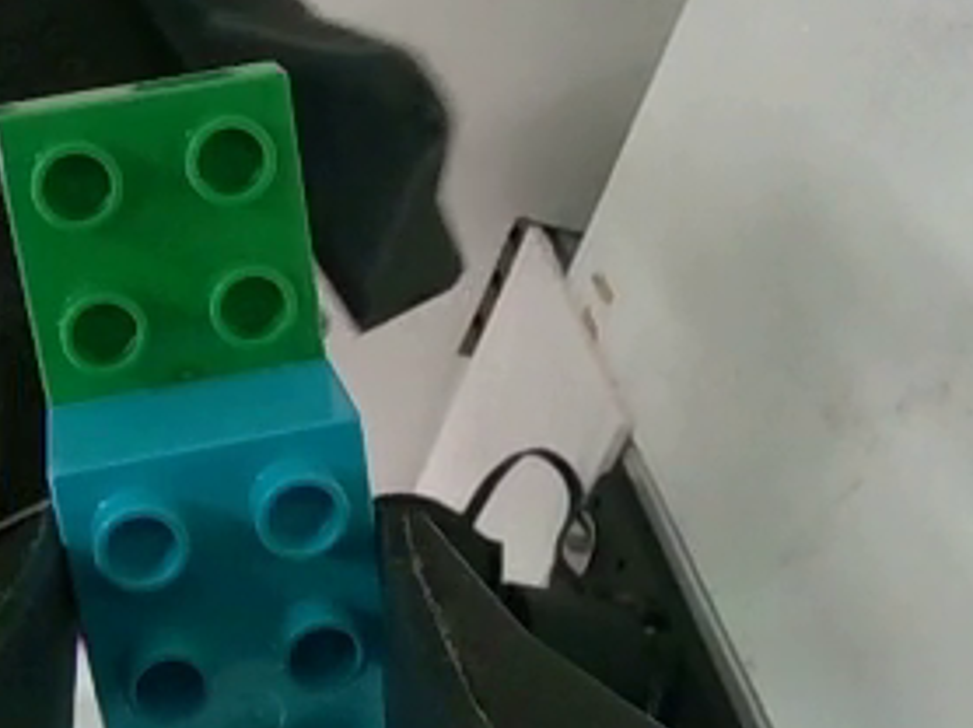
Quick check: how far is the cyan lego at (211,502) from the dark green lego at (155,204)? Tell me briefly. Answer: 3.3 cm or so.
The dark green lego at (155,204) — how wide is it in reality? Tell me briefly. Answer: Best guess: 3.1 cm.
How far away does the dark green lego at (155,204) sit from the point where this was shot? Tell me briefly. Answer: I'd say 14.8 cm.
